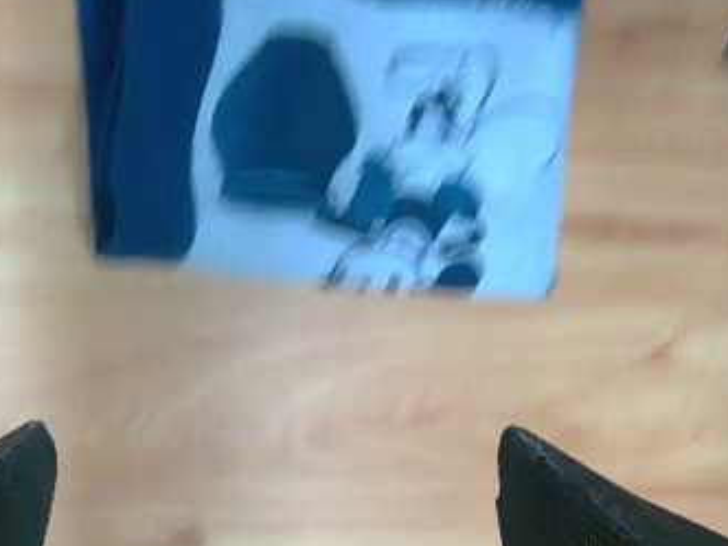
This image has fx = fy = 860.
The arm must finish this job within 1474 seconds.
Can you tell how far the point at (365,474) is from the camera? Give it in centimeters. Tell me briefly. Depth: 41.0 cm.
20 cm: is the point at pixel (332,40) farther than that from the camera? yep
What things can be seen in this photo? A printed cloth, a wooden surface and two dark gripper fingers
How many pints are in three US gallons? There are 24 pints in three US gallons.
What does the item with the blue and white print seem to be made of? Soft fabric
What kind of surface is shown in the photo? It is a light brown wooden surface with visible grain.
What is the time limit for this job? 1474 seconds
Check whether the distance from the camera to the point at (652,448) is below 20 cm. nope
